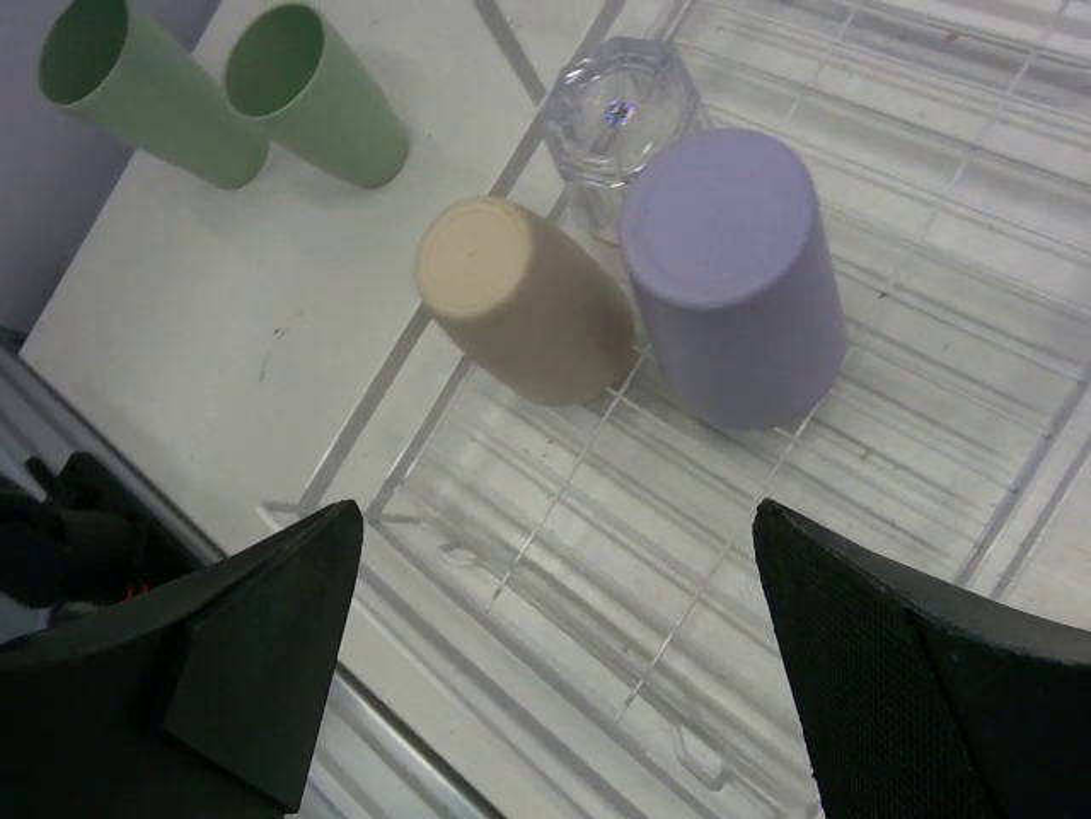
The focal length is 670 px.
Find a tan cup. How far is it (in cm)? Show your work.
Position in the image: (531, 299)
Edges: (470, 357), (580, 248)
Size in the image = sqrt((580 - 470)^2 + (357 - 248)^2) = 155 px
Physical size: about 6.5 cm
Depth = focal length * physical size / size in the image = 670 * 6.5 / 155 = 28.1 cm
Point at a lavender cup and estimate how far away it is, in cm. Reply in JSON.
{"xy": [733, 273], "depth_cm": 19.8}
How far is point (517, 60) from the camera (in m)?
0.295
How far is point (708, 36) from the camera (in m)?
0.409
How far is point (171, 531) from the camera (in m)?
0.481
